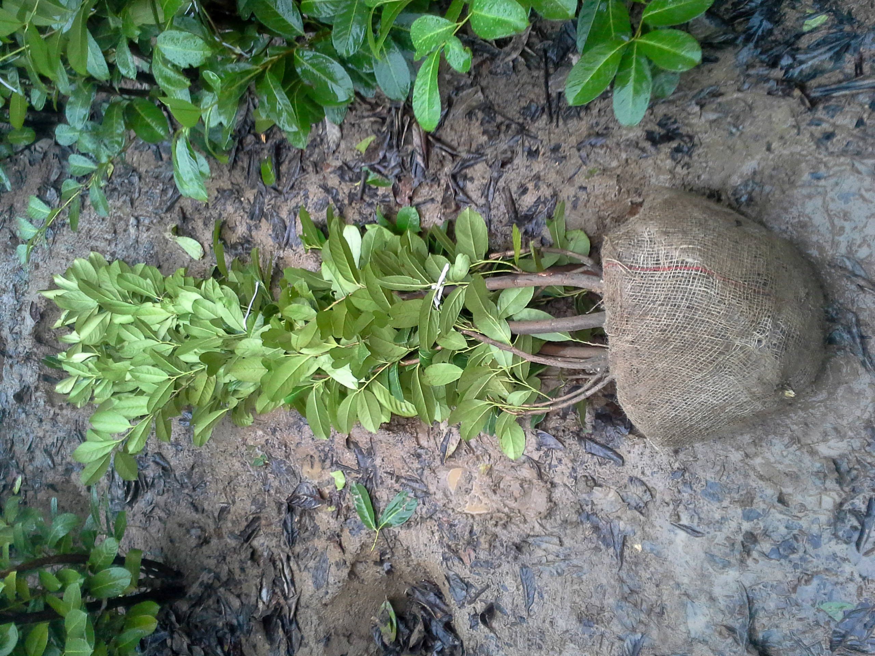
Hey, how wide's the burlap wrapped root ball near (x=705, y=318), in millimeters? 407
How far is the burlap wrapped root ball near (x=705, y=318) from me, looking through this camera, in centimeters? 103.9
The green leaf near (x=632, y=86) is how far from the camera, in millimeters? 1093
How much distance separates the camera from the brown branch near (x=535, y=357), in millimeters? 1245
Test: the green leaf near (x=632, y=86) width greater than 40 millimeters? yep
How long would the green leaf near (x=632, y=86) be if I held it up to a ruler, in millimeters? 141
